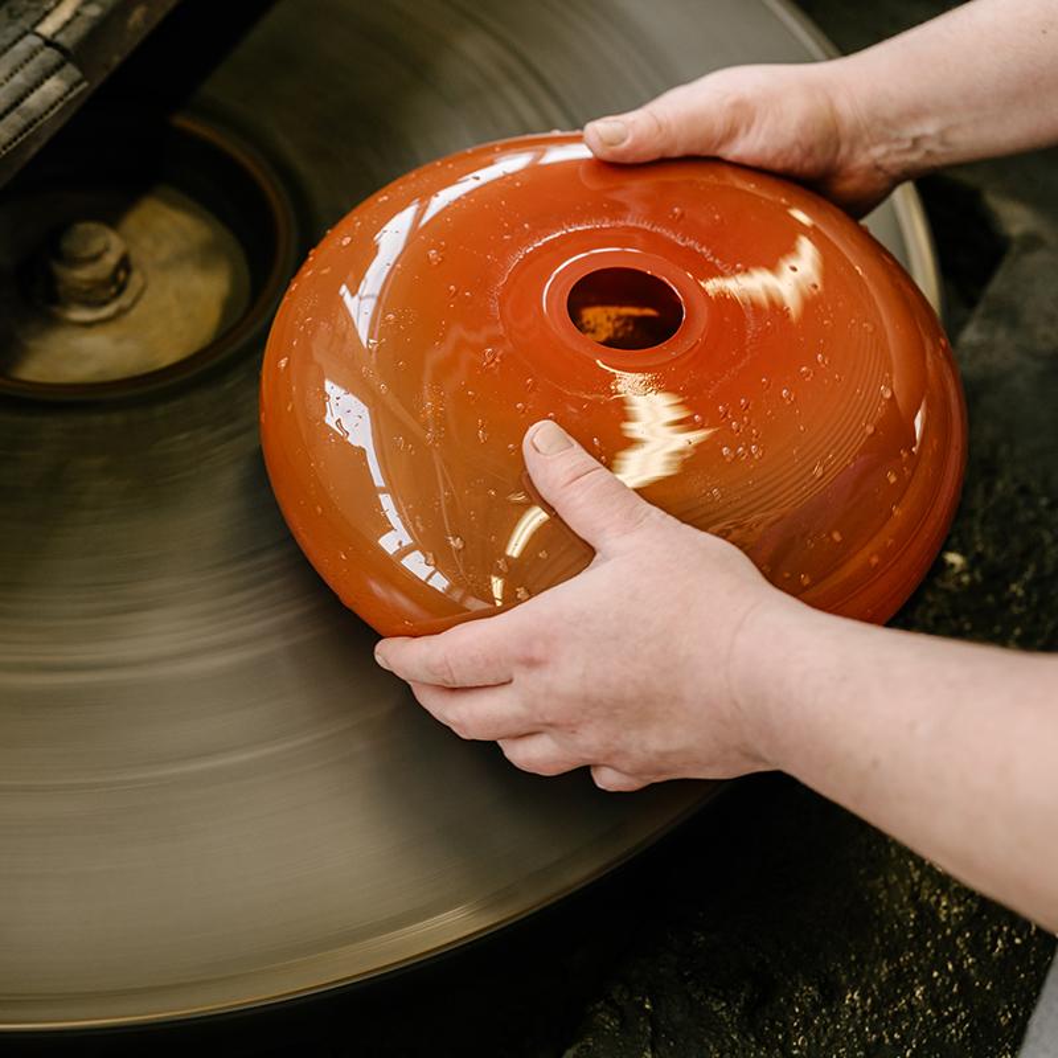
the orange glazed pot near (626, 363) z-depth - 25 inches
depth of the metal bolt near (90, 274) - 35 inches
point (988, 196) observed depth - 46 inches
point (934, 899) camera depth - 33 inches
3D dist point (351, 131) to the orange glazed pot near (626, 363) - 11 inches
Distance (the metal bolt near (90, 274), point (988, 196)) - 24 inches
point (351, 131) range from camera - 34 inches
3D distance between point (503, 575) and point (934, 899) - 13 inches
